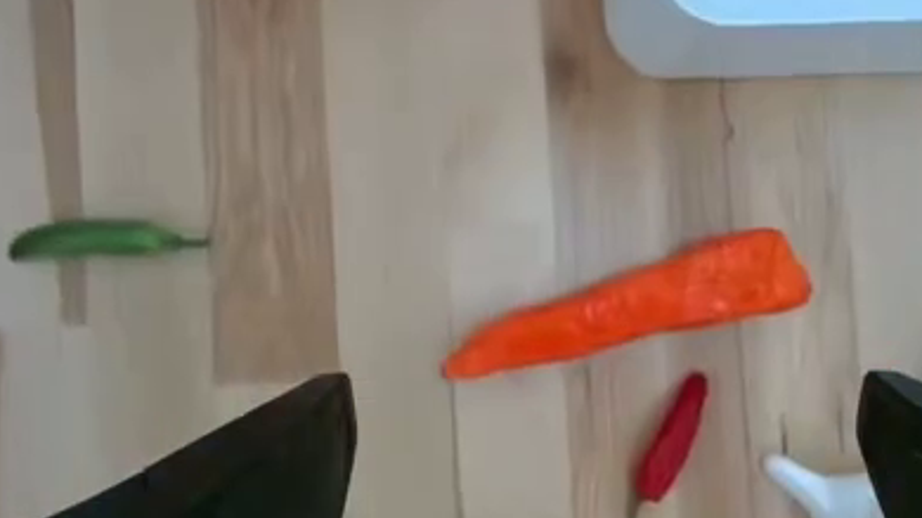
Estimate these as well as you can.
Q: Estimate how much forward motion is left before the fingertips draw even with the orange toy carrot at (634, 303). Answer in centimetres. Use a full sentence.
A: Depth-wise, along the approach, the orange toy carrot at (634, 303) lies in front of the fingers by 17.7 cm.
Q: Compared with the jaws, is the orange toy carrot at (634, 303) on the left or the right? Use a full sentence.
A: Horizontally, the orange toy carrot at (634, 303) is offset from the gripper to the right.
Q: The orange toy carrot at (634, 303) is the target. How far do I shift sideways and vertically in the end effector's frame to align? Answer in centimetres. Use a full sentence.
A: Aligning the claw with the orange toy carrot at (634, 303) in the gripper's frame takes 2.6 cm right and 5.7 cm down.
